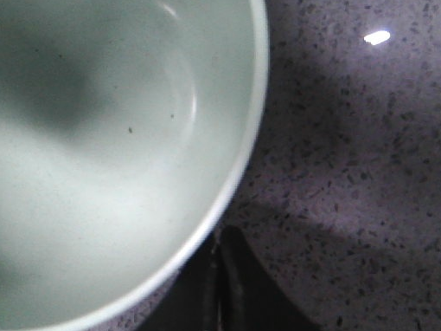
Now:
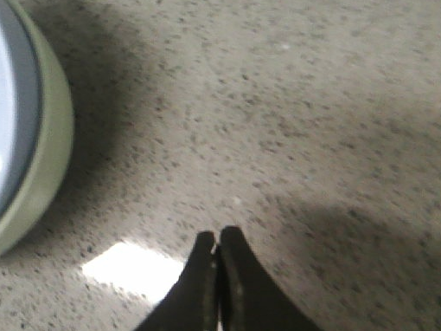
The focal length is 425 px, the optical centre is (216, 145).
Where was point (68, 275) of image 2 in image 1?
hidden
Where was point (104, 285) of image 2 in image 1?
hidden
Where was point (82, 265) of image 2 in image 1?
hidden
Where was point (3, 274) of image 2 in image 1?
hidden
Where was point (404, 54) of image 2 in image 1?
out of view
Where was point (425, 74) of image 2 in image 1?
out of view
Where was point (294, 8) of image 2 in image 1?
out of view
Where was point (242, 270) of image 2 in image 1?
on the gripper
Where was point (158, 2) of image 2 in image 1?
out of view
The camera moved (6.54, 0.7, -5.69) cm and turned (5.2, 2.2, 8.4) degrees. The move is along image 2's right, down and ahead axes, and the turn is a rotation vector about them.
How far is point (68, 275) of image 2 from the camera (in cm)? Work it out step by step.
Match in image 1: hidden, so can't triangulate
Estimated depth ≈ 19.6 cm
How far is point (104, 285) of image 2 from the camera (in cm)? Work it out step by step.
Match in image 1: hidden, so can't triangulate
Estimated depth ≈ 19.2 cm
